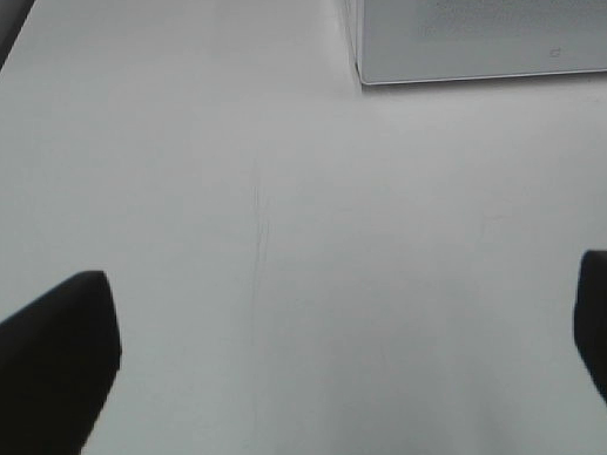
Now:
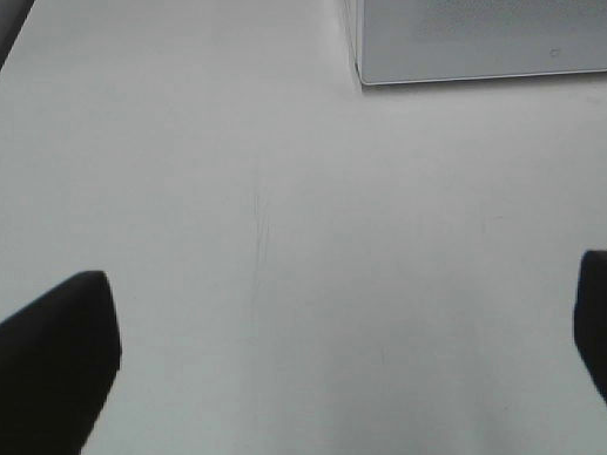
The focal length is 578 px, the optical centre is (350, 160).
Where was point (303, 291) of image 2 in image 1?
[303, 291]
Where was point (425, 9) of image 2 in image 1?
[425, 10]
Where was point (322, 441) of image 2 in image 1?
[322, 442]
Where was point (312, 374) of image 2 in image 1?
[313, 375]
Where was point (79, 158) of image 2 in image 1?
[79, 159]
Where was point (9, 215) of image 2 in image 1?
[10, 215]
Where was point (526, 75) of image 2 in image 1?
[526, 75]
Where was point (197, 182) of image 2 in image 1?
[197, 182]
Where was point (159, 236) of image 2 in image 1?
[159, 236]
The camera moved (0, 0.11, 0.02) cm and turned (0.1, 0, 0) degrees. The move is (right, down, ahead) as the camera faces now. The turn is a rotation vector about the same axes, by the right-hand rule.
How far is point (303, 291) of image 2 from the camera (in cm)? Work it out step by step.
In image 1: (303, 291)
Lens distortion: small
With the camera's turn undone = (303, 291) rotated by (-0.1, 0, 0) degrees = (303, 292)
Parallax in y = 292 - 291 = 1 px, too small to triangulate
Estimated depth ~ 40.0 cm
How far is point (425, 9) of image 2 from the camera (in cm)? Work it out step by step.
In image 1: (425, 10)
Lens distortion: small
With the camera's turn undone = (425, 10) rotated by (-0.1, 0, 0) degrees = (425, 11)
Parallax in y = 11 - 9 = 2 px, too small to triangulate
Estimated depth ~ 46.7 cm
